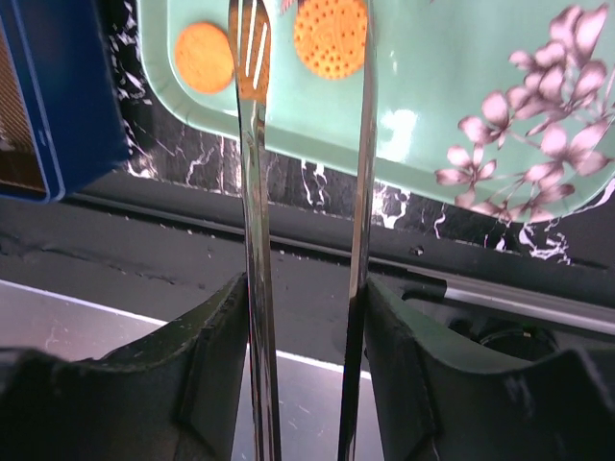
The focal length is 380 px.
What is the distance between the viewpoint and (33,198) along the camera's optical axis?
0.25 meters

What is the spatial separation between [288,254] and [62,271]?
0.828 ft

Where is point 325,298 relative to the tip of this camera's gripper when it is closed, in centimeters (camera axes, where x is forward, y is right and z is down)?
(18.9, 1.4, 3.8)

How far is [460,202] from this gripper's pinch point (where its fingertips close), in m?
0.15

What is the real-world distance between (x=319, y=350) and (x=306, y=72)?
0.828 feet

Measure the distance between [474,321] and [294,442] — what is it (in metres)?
0.28

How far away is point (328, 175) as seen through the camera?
0.28 metres

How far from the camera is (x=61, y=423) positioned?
0.134 feet

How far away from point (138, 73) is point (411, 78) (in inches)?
7.63

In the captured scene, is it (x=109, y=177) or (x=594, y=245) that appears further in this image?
(x=109, y=177)

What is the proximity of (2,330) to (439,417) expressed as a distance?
0.60m

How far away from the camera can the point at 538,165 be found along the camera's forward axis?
242mm

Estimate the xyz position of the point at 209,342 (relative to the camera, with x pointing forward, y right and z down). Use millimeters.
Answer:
(84, -23, 24)

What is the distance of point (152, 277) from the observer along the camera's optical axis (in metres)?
0.37

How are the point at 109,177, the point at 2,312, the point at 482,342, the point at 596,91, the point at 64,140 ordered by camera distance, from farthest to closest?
the point at 2,312, the point at 109,177, the point at 482,342, the point at 64,140, the point at 596,91

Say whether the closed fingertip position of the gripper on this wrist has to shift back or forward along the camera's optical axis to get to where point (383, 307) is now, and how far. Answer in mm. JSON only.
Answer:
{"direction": "back", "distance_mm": 41}

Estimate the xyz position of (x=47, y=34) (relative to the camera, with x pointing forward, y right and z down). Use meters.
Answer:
(0.212, -0.150, -0.114)

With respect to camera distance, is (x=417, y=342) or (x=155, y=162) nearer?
(x=417, y=342)

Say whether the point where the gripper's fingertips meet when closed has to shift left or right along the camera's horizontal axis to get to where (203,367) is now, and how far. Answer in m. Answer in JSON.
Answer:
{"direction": "left", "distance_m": 0.021}

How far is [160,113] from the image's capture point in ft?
0.94

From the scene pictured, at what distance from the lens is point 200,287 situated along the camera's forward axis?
362 mm

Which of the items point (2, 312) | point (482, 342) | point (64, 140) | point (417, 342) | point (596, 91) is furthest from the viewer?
point (2, 312)

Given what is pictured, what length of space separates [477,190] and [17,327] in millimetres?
548

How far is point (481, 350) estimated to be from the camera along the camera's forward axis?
0.253 feet

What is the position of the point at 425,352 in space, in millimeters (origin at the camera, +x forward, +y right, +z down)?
(73, 22, 23)

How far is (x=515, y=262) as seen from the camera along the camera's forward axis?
29.0 cm
